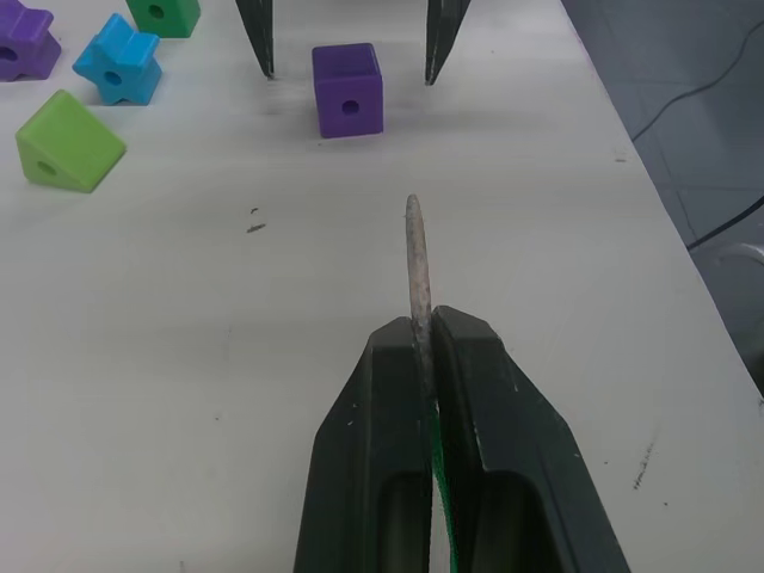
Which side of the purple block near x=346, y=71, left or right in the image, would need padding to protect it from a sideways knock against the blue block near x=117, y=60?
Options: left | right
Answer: left
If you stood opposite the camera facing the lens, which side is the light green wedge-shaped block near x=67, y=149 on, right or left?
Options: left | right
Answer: right
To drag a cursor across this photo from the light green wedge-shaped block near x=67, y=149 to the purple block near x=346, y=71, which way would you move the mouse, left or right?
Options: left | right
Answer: right
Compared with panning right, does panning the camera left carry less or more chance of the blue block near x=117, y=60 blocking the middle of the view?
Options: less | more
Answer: more
